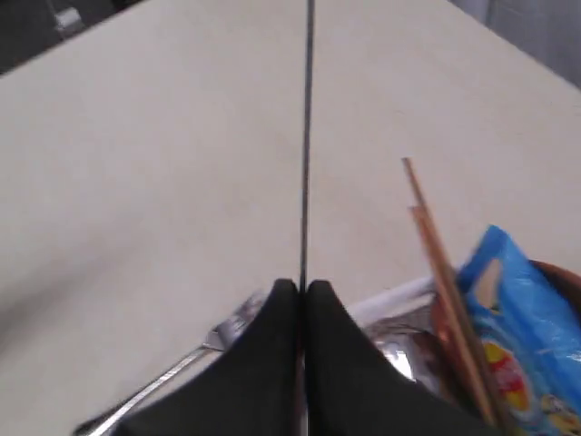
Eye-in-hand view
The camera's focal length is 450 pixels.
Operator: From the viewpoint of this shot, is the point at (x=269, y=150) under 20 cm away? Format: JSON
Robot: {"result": false}
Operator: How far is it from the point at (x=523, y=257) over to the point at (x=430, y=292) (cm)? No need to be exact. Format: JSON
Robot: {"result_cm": 7}
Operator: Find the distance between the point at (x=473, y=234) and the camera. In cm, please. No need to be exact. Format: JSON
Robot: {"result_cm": 39}
